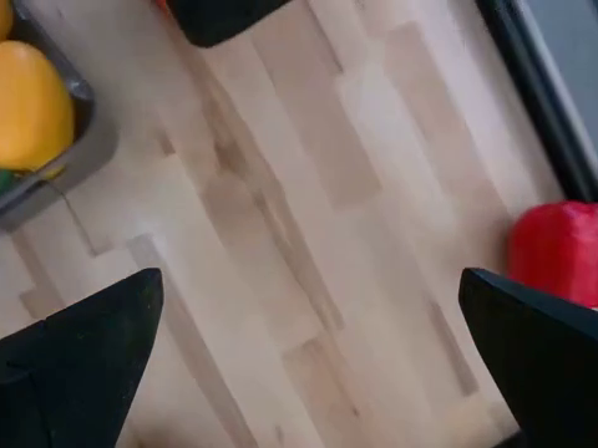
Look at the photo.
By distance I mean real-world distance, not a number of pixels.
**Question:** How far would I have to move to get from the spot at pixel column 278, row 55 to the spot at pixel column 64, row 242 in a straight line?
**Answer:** 21.3 centimeters

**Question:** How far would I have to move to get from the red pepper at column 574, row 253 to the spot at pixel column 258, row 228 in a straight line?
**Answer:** 22.1 centimeters

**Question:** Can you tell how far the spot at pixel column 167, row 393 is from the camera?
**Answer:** 29.7 centimeters

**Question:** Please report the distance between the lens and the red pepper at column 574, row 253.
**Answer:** 28.0 centimeters

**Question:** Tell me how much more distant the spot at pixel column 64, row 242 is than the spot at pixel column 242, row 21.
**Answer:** 9.1 centimeters

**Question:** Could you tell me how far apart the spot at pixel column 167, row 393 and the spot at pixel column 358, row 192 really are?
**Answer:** 21.1 centimeters

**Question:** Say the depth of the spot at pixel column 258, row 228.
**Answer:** 31.0 centimeters

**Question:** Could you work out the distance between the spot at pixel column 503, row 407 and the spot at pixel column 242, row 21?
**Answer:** 34.9 centimeters

